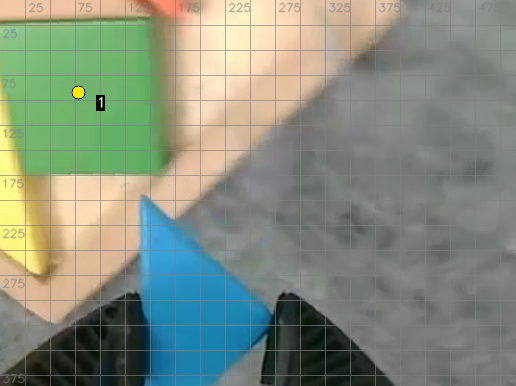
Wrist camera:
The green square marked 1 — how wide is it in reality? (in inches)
1.4 inches.
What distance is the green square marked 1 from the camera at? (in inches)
5.5 inches.
